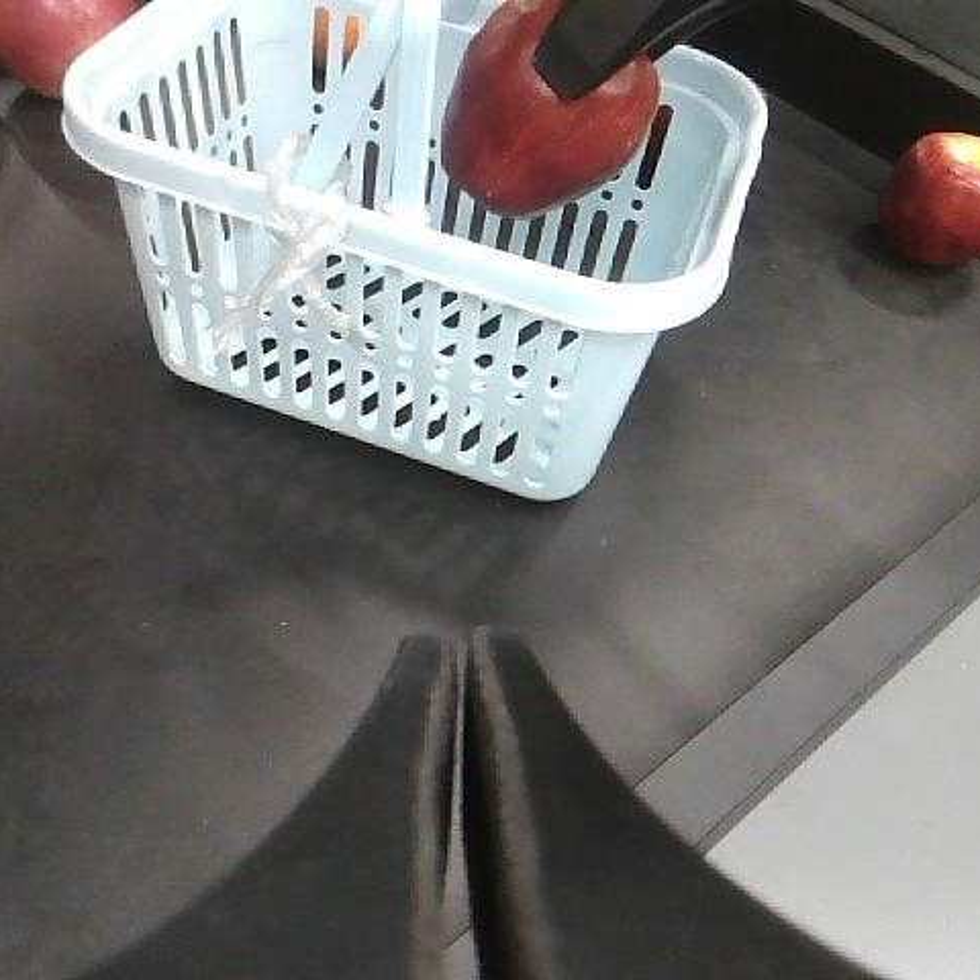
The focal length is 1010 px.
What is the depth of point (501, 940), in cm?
7.0
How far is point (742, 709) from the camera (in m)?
0.35
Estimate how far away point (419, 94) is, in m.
0.33
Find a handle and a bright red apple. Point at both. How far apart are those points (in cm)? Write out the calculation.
Handle: pixel (593, 39), depth ≈ 31.1 cm
Bright red apple: pixel (956, 192), depth ≈ 58.6 cm
Gap across the image ≈ 24.8 cm
Depth gap = 58.6 − 31.1 = 27.5 cm
Straight-line distance = √(gap across the image² + depth gap²) = √(24.8² + 27.5²) = 37.0 cm
